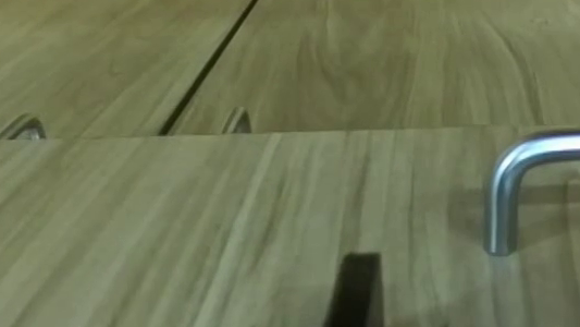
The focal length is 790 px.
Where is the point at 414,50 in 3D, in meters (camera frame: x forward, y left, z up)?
(0.583, -0.091, 0.083)

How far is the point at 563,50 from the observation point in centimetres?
55.4

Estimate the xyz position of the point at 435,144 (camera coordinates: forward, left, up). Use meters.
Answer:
(0.254, -0.047, 0.006)

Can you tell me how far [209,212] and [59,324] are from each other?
54mm

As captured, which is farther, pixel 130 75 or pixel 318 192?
pixel 130 75

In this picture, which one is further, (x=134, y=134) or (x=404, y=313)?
(x=134, y=134)

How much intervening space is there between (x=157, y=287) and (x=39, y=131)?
0.273 meters

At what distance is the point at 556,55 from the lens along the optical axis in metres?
0.550

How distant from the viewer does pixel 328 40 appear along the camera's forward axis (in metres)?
0.623

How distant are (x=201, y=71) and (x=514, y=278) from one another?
0.422 m

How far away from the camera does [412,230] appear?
0.210 meters

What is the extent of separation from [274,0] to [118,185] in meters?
0.523

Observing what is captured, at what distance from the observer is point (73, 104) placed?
0.541 meters

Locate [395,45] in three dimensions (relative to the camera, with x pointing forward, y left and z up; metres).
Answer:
(0.598, -0.080, 0.089)

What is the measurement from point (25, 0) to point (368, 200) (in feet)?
2.157

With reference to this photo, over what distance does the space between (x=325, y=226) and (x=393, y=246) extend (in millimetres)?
22

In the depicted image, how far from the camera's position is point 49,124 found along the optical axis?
51.2 centimetres

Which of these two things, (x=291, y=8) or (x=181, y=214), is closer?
(x=181, y=214)

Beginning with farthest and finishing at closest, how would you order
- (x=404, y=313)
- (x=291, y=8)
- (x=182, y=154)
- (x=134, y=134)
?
(x=291, y=8)
(x=134, y=134)
(x=182, y=154)
(x=404, y=313)

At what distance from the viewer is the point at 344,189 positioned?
0.234 m

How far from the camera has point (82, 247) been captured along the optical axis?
0.728 ft

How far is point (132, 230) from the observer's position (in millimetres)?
227

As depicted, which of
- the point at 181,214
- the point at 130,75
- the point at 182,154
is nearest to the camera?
the point at 181,214
